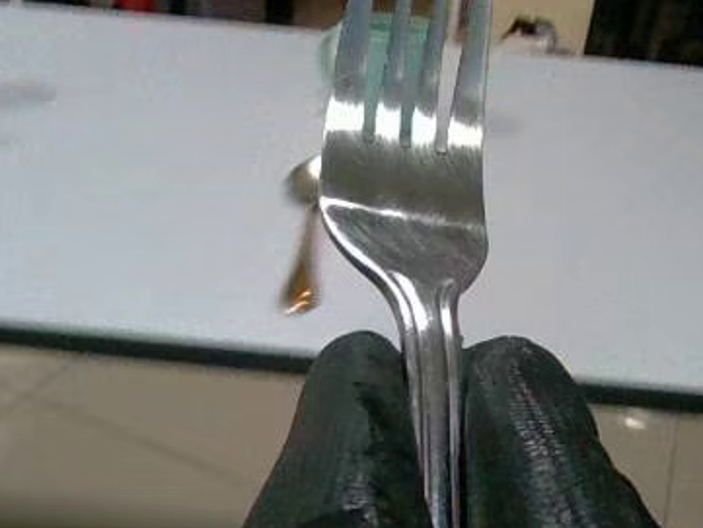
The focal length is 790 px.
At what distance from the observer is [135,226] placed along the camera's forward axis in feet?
1.475

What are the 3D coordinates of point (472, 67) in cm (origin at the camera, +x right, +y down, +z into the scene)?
(2.1, -3.4, 13.7)

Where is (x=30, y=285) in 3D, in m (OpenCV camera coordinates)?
(-0.156, 0.011, 0.385)

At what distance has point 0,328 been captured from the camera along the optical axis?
35.2 cm

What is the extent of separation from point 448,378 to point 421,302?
14mm

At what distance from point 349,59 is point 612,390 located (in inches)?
9.98

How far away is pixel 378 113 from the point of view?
13.1cm

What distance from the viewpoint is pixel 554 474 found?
6.7cm

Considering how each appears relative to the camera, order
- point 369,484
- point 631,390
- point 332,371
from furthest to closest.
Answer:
1. point 631,390
2. point 332,371
3. point 369,484

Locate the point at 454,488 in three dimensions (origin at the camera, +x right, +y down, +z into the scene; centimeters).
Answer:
(1.1, 2.4, 8.3)

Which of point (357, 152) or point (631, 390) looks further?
point (631, 390)

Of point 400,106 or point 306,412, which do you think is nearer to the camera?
point 306,412

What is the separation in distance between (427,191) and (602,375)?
0.830 feet

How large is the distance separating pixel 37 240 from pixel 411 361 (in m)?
0.373

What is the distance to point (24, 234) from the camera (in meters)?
0.431

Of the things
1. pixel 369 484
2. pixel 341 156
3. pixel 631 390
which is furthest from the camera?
pixel 631 390

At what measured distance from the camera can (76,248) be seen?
1.385 feet

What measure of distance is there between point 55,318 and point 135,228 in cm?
9.8

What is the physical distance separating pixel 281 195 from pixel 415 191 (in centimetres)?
37.8

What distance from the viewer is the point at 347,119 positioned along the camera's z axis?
130 mm

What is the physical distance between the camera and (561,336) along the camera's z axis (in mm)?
376

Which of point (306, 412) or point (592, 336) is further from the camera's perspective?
point (592, 336)

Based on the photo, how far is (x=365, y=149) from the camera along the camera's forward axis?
127mm
